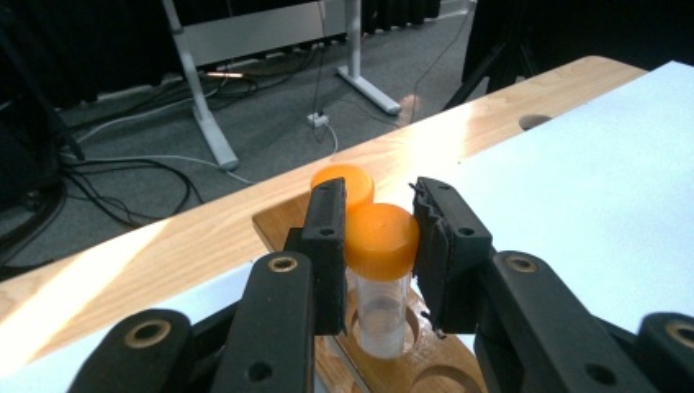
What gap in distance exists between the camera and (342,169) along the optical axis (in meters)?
0.104

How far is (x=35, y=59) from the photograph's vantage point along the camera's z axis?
143.1 centimetres

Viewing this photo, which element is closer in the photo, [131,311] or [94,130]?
[131,311]

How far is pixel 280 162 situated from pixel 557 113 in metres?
1.042

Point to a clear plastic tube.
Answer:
(380, 279)

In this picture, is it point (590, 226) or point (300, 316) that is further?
point (590, 226)

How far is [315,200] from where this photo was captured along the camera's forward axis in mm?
90

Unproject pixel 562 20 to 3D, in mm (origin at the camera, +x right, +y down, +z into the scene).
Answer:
(716, -582, 1164)

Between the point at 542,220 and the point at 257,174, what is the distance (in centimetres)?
112.8

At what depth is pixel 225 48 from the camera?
4.698 ft

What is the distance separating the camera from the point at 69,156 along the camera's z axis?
4.557ft

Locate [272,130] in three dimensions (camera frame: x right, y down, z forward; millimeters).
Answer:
(-308, -279, 1493)

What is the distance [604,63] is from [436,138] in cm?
34.0

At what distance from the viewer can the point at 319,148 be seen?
139.8 centimetres

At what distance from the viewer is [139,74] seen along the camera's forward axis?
1721 mm

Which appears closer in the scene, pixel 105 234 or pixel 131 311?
pixel 131 311

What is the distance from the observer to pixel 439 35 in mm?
2264

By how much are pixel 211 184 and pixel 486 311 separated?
4.221ft
